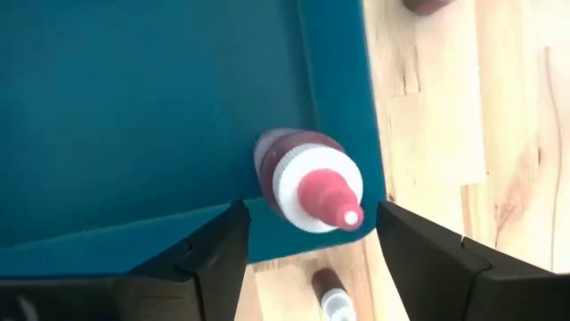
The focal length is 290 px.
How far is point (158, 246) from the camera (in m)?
0.143
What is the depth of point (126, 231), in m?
0.170
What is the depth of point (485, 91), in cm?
20.0
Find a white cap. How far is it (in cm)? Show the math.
Location: (337, 304)
Edge pixels: (321, 304), (353, 304)
Size in the image = 353 - 321 = 32 px
True size ≈ 1.8 cm
Depth = focal length × true size / size in the image = 290 × 1.8 / 32 = 16.3 cm
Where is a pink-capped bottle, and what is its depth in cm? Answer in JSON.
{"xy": [309, 177], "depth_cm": 8.5}
